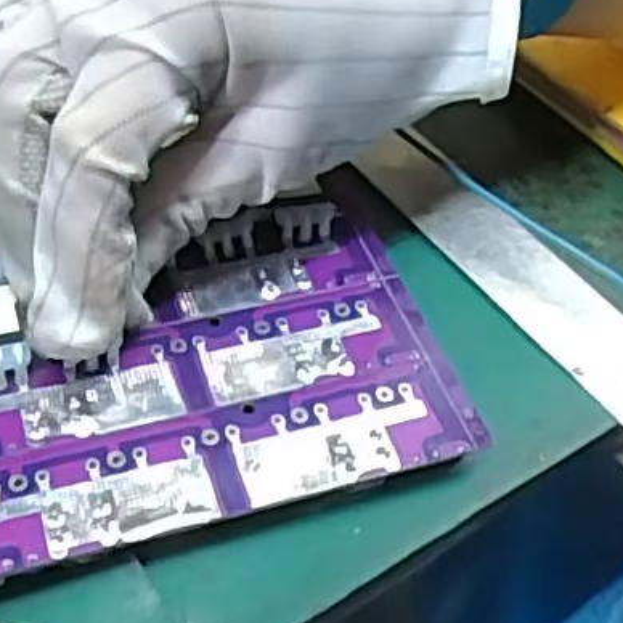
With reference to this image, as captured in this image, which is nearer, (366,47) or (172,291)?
(366,47)

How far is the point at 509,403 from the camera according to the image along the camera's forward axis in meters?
0.240

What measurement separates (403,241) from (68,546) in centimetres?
13.7

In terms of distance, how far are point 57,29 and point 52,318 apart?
0.065 metres

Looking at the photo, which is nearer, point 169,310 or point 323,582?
point 323,582

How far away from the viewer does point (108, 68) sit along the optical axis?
19.3 centimetres

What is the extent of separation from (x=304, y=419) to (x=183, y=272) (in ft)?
0.181

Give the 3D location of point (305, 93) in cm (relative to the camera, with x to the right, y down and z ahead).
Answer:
(-0.2, -5.0, 20.9)

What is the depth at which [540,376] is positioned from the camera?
24.7 centimetres

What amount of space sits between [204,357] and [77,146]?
0.207 feet

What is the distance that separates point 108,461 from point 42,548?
2.5 centimetres

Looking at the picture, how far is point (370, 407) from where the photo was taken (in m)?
0.224

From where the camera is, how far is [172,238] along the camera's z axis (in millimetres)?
222

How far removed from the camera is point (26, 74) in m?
0.199

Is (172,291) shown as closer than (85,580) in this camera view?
No

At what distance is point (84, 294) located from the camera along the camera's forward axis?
8.05 inches

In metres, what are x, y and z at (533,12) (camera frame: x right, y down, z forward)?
(0.059, -0.081, 0.252)

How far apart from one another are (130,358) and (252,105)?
0.225ft

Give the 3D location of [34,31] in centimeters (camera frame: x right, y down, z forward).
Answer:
(-6.2, -6.3, 20.0)

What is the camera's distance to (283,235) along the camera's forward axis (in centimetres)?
25.4

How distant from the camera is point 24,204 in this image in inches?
8.10
